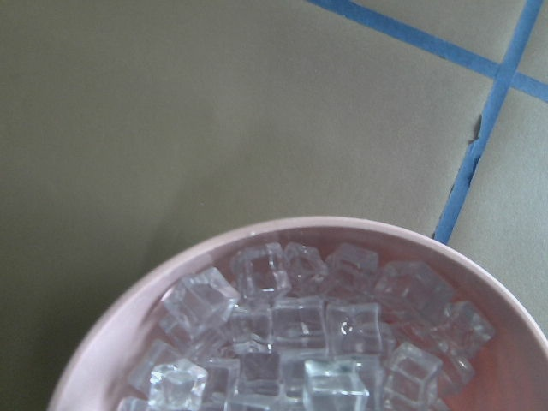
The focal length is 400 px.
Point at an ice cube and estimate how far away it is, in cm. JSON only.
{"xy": [177, 383], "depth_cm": 17.7}
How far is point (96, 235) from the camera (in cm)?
23.7
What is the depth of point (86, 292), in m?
0.237
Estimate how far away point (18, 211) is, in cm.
23.4
